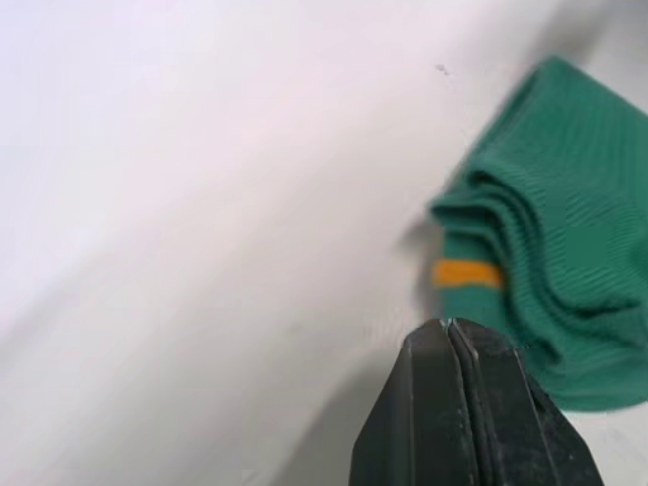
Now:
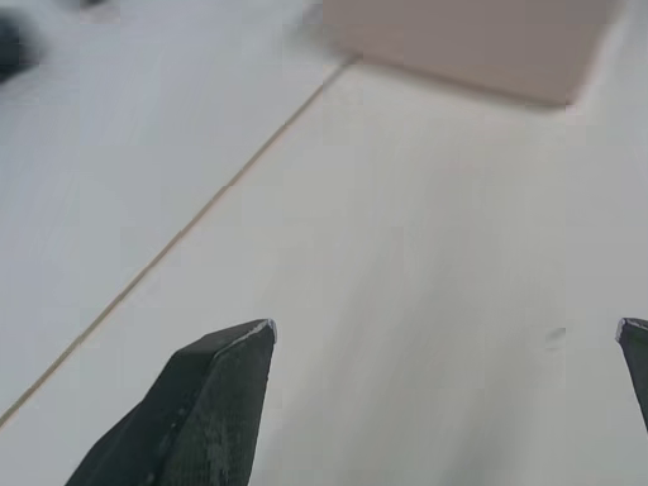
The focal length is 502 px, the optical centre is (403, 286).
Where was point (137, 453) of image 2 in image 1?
on the gripper
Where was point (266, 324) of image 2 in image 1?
on the gripper
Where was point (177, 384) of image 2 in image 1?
on the gripper
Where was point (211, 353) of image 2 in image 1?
on the gripper
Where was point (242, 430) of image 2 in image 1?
on the gripper
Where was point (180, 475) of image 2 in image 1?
on the gripper
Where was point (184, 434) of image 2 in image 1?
on the gripper
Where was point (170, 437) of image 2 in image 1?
on the gripper
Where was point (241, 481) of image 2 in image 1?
on the gripper
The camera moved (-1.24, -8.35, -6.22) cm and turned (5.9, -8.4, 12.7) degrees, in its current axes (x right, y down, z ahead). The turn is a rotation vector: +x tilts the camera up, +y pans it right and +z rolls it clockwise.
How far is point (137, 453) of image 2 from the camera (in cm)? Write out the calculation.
Same point in image 1: it moves with the camera, so can't triangulate
Estimated depth ≈ 5.7 cm
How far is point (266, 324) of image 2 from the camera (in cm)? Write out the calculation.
Same point in image 1: it moves with the camera, so can't triangulate
Estimated depth ≈ 9.7 cm
